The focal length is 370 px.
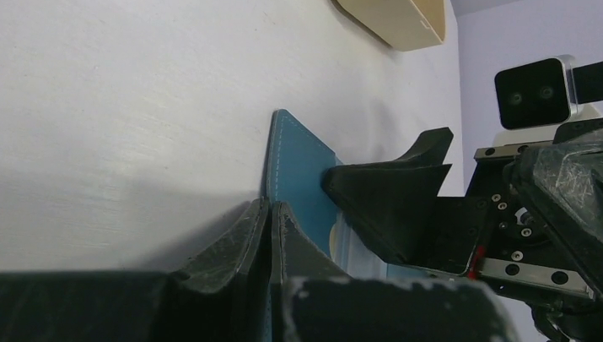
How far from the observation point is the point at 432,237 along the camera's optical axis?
0.226 m

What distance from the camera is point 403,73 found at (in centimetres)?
37.2

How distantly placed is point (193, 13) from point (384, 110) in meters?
0.212

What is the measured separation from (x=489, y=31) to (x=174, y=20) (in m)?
0.831

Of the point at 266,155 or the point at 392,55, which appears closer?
the point at 266,155

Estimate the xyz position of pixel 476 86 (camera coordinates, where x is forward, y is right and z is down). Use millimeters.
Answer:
(772, 362, -176)

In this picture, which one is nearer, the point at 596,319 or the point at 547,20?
the point at 596,319

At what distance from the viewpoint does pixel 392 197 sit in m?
0.217

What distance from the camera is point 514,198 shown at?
0.721 ft

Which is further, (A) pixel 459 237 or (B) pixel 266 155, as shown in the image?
(A) pixel 459 237

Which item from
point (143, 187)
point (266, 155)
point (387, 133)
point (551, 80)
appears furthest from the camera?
point (387, 133)

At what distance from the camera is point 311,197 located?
192 millimetres

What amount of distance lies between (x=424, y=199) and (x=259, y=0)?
15.3 centimetres

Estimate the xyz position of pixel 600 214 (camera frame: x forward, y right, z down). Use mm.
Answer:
(129, 102, 15)

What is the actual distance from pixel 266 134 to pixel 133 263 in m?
0.082

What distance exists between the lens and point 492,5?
772 mm

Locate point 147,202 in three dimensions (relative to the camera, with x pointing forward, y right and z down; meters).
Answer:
(0.109, -0.047, 0.009)

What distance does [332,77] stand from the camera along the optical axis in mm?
228

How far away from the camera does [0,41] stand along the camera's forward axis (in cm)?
7.7

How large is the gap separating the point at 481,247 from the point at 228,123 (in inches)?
6.15

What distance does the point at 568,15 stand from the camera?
0.711 metres

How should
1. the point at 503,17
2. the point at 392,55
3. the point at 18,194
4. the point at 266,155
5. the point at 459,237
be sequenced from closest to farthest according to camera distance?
the point at 18,194
the point at 266,155
the point at 459,237
the point at 392,55
the point at 503,17

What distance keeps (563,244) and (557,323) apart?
5.65 inches
